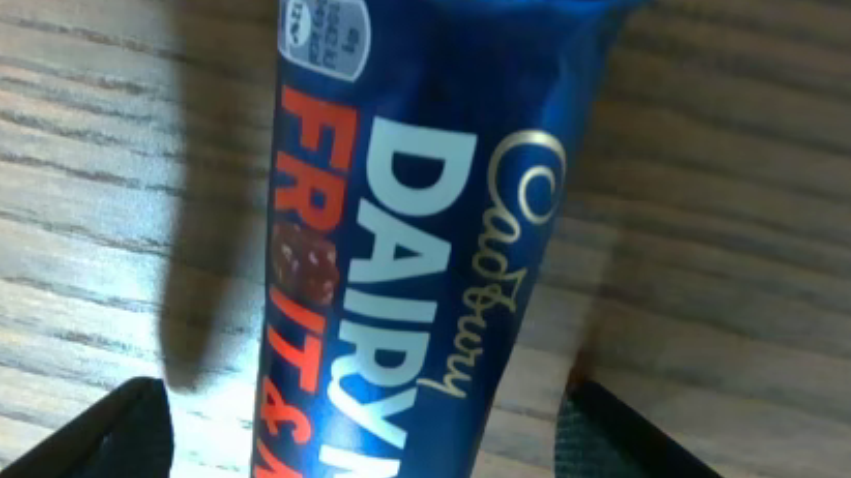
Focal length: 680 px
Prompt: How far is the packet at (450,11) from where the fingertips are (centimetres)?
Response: Approx. 6.3 cm

